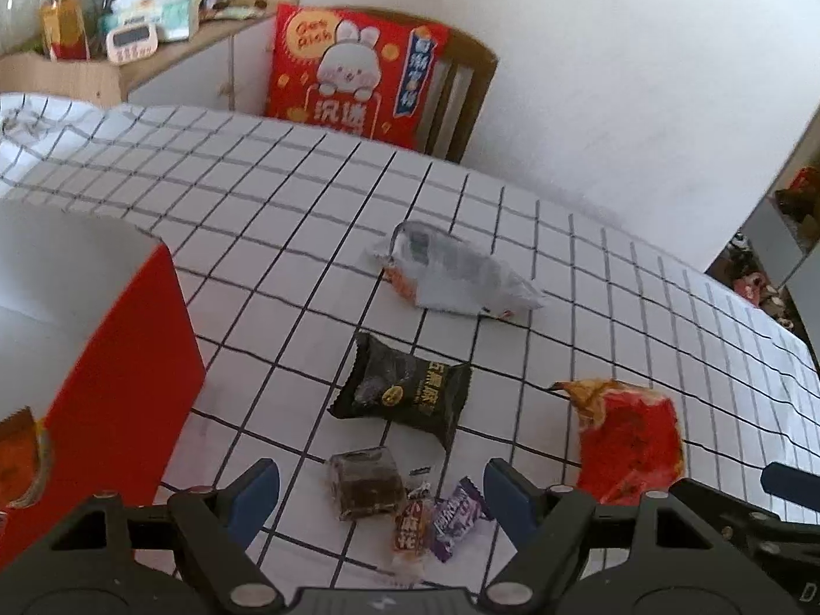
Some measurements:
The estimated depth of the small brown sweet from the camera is 8 inches.
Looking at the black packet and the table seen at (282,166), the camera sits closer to the black packet.
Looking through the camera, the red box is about 6 inches away.
